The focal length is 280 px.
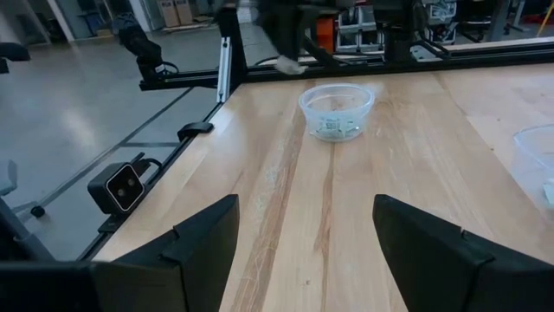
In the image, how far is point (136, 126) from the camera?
2.471 metres

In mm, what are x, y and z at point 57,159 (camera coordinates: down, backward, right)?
(18, -2154, -1705)

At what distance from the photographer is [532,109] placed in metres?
0.396

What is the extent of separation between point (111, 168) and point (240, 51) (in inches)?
16.05

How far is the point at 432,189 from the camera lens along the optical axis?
0.293 m

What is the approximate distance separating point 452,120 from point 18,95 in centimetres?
514.1

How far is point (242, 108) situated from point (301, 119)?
0.129 meters

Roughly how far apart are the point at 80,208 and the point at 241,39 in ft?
5.124

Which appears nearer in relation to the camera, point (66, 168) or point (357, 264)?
point (357, 264)

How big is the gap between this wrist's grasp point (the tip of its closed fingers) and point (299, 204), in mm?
194

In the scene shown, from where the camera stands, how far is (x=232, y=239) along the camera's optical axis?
3.76 inches

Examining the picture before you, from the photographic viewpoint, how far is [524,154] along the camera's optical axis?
318 millimetres

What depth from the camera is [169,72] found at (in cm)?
72.1

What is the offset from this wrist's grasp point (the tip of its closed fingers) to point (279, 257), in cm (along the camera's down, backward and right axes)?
(7.0, -13.9, -0.9)

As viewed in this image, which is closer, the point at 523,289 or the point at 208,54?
the point at 523,289

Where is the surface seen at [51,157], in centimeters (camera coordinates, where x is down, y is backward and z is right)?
(-0.2, -220.9, -179.7)

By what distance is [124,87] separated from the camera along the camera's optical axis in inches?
137.37

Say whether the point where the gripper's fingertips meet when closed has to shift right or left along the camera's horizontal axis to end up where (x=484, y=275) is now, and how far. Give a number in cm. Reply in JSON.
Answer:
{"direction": "right", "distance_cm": 3.1}

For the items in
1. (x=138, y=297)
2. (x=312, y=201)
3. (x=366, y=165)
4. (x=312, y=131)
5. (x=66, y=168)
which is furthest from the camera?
(x=66, y=168)

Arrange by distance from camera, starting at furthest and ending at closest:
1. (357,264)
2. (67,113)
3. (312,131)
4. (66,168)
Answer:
(67,113)
(66,168)
(312,131)
(357,264)

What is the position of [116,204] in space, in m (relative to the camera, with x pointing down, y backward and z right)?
(0.051, -0.304, -0.176)

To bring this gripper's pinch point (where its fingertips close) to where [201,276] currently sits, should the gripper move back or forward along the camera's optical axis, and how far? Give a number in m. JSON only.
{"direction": "back", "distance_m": 0.039}

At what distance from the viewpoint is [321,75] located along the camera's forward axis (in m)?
0.615

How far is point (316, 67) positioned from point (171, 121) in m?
2.101

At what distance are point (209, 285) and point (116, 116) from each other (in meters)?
3.137

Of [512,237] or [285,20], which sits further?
[285,20]

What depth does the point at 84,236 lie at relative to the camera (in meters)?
1.419
